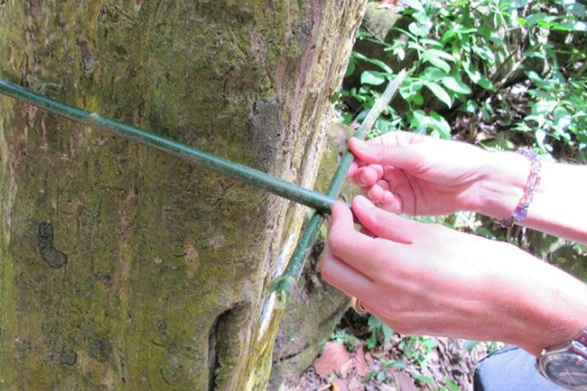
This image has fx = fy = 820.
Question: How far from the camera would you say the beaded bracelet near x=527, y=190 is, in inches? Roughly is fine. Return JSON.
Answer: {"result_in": 33}

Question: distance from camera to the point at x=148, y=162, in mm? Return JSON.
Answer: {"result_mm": 642}

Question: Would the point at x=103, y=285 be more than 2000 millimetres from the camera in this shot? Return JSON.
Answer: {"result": false}

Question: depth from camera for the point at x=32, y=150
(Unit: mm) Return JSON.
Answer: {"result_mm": 671}

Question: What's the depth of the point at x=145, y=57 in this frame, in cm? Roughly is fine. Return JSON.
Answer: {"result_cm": 61}

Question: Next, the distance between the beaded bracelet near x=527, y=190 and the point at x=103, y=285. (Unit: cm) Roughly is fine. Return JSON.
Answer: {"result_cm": 44}

